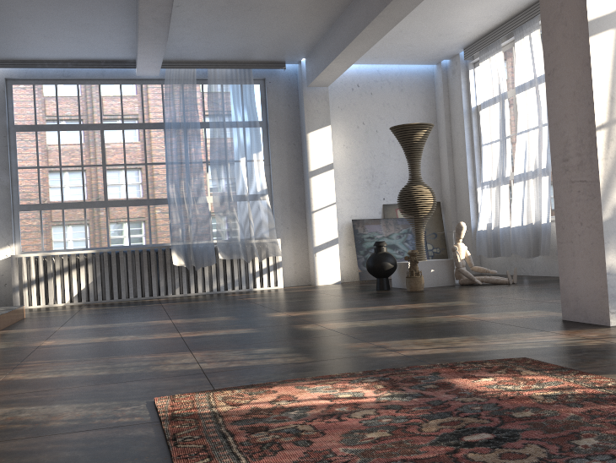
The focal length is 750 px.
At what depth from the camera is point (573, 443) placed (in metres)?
2.14

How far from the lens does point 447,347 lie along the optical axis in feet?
14.3

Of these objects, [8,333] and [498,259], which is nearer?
[8,333]

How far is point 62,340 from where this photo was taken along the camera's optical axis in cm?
644

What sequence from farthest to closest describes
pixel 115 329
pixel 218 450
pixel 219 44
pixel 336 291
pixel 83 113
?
pixel 83 113, pixel 219 44, pixel 336 291, pixel 115 329, pixel 218 450

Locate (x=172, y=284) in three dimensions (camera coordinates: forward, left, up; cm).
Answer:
(1261, 225, -88)

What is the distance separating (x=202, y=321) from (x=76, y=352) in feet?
6.53

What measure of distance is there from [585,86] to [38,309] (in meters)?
9.16

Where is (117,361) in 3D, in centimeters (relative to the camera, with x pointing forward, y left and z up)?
(485, 121, -83)

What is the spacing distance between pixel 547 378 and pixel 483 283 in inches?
290

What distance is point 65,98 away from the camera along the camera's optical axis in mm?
12647

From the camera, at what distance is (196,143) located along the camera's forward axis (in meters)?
13.0

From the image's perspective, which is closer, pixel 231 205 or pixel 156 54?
pixel 156 54

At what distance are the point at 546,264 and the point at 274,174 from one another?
5.03 meters

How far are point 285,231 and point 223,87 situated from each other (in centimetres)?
275

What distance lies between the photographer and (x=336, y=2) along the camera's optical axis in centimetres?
1019

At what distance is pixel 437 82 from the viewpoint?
46.0 ft

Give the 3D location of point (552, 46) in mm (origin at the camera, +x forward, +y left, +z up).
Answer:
(5267, -1751, 1330)

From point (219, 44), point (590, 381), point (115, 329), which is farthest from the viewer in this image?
point (219, 44)

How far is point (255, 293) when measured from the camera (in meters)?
11.9

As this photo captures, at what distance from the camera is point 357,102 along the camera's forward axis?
1380cm

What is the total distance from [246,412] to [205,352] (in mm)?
2122
